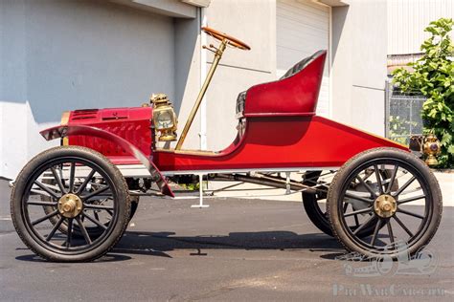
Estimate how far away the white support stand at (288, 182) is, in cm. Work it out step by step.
Endpoints: (288, 171), (288, 194)
Physical size ≈ 19.6 cm
Size in the image = 194 - 171 = 23 px
Focal length ≈ 730 px
Distance from the camera = focal length * physical size / size in the image = 730 * 19.6 / 23 = 622.1 cm
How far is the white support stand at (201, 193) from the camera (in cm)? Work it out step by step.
Endpoints: (201, 174), (192, 207)
Physical size ≈ 28.9 cm
Size in the image = sqrt((201 - 192)^2 + (207 - 174)^2) = 34 px
Distance from the camera = focal length * physical size / size in the image = 730 * 28.9 / 34 = 620.5 cm
